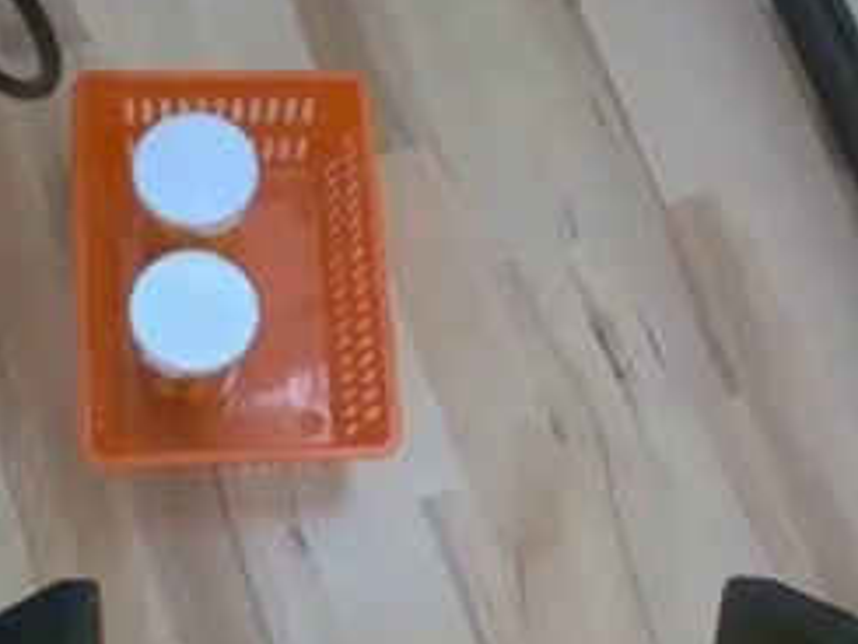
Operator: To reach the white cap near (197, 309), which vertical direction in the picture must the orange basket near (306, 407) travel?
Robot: up
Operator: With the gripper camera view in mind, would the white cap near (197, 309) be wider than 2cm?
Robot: yes
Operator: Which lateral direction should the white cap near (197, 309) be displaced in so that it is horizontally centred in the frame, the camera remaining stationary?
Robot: right
